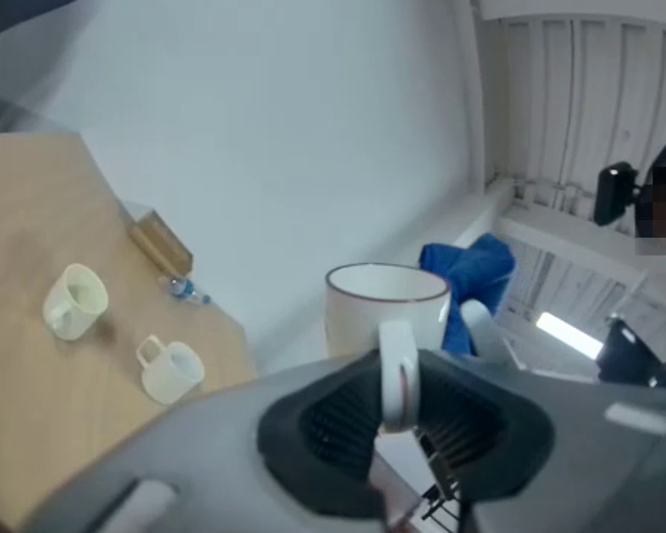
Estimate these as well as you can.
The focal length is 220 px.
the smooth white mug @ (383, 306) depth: 4.1 in
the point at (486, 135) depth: 42.7 in
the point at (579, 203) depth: 39.3 in
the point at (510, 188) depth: 54.0 in
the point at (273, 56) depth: 23.7 in
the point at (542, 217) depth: 49.3 in
